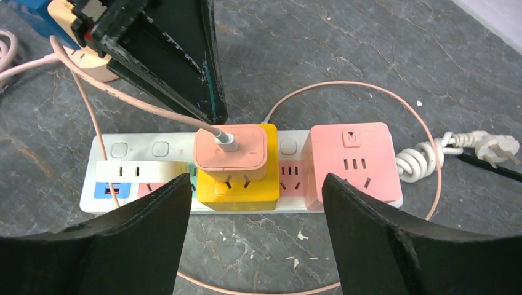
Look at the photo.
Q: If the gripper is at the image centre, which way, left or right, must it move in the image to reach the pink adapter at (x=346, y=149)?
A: right
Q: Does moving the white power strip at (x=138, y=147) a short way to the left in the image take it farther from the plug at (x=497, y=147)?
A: yes
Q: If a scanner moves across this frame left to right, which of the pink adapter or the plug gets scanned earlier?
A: the pink adapter
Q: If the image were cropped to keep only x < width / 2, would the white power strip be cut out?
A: no
